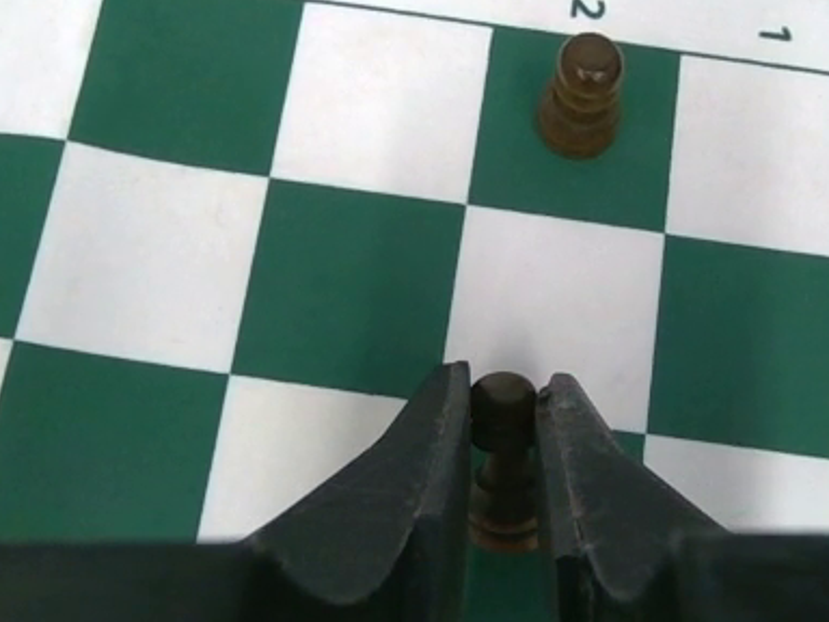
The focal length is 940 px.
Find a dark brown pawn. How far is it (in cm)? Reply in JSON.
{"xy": [577, 115], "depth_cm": 16.3}
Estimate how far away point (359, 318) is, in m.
0.167
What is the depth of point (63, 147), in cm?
17.3
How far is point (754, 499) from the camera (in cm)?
16.2
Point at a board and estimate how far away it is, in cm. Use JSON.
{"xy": [93, 182], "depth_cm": 17.2}
